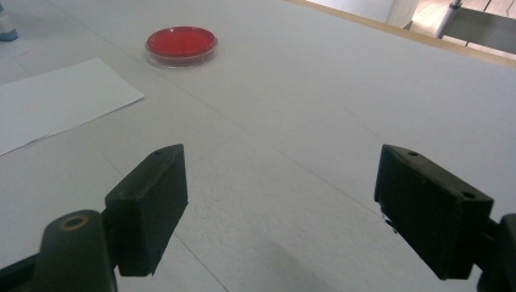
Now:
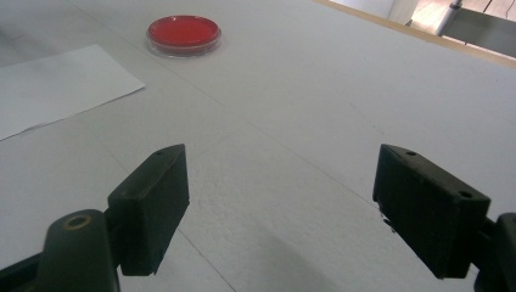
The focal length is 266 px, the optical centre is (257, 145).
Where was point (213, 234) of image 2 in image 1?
[208, 238]
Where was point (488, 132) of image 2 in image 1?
[482, 131]
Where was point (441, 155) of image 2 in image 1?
[434, 155]
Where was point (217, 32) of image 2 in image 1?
[213, 41]
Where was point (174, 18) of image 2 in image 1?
[172, 30]
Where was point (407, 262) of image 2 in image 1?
[399, 262]
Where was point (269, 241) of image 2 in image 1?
[263, 244]
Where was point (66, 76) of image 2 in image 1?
[68, 89]
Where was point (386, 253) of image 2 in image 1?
[378, 254]
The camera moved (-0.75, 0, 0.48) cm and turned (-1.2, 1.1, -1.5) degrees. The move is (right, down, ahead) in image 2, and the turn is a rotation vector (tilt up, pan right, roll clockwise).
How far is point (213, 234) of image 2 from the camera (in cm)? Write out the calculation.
Same point in image 1: (208, 238)
Lens distortion: small
Without the rotation = (208, 238) rotated by (1.2, -1.1, 1.5) degrees = (201, 231)
Parallax in x = 201 − 213 = -12 px
Pixels from centre = 201 − 257 = -56 px
Depth = (focal length × move right − pixels from centre × move ahead) / parallax = (266 × (-0.75) − (-56) × 0.48) / (-12) = (-199.5 − (-26.88)) / (-12) = -172.62 / (-12) = 14.4 cm
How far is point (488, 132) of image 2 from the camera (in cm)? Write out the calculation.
Same point in image 1: (482, 131)
Lens distortion: small
Without the rotation = (482, 131) rotated by (1.2, -1.1, 1.5) degrees = (474, 131)
Parallax in x = 474 − 488 = -14 px
Pixels from centre = 474 − 257 = 217 px
Depth = (focal length × move right − pixels from centre × move ahead) / parallax = (266 × (-0.75) − 217 × 0.48) / (-14) = (-199.5 − 104.16) / (-14) = -303.66 / (-14) = 21.7 cm
